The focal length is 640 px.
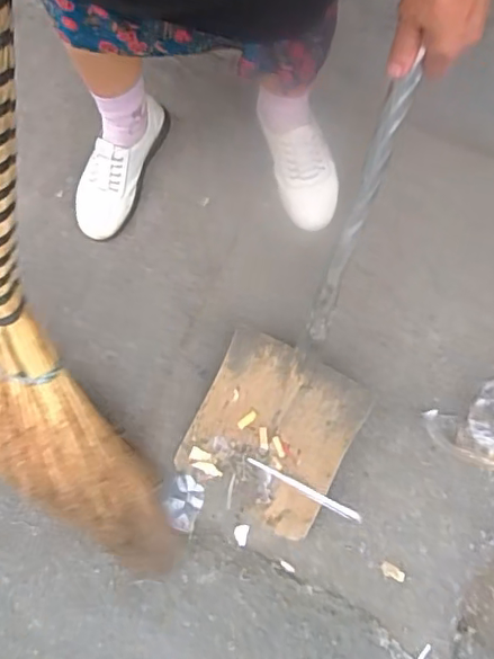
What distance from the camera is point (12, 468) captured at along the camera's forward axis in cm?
76.3

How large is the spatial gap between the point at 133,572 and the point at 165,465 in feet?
0.48

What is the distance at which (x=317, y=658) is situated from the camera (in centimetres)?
80.5

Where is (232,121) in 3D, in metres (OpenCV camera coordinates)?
(-0.023, -0.316, 0.985)

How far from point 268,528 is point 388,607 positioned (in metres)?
0.18

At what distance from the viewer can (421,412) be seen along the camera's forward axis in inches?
35.12

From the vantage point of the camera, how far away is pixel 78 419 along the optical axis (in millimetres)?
718

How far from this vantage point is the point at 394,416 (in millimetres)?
901

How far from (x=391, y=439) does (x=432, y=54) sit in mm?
511

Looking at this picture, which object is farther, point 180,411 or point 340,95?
point 340,95

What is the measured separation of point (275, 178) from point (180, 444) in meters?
0.41

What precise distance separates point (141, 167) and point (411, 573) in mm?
695

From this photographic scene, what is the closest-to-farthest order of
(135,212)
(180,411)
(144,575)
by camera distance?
(144,575), (180,411), (135,212)

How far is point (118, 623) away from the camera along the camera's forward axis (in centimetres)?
80.2

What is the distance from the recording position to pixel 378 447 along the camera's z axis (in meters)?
0.89

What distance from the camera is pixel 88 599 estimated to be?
0.81 metres

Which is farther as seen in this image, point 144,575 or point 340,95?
point 340,95

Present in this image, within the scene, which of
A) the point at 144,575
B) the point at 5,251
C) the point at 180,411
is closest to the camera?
the point at 5,251

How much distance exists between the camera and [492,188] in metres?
0.97

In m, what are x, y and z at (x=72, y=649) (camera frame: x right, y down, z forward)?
(-0.219, 0.402, 0.789)

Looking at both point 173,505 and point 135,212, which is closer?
point 173,505

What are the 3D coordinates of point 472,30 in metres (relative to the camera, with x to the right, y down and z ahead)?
(0.178, -0.237, 0.525)

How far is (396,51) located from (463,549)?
2.052 ft
